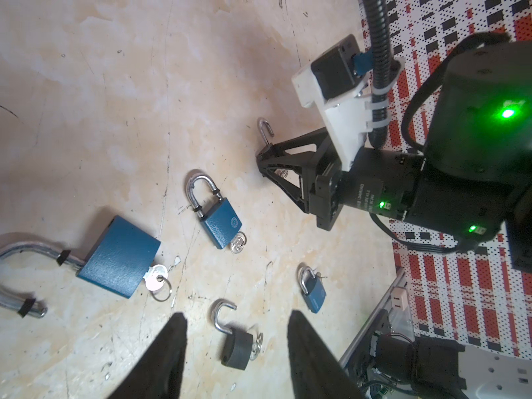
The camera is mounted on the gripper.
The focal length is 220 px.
### How should the gripper move sideways to line up with the blue padlock at pixel <116, 268>: to the left or to the right?
left

### If the gripper moves 3.8cm straight forward, do its fingertips undershoot the position level with the blue padlock at pixel <116, 268>?
Yes.

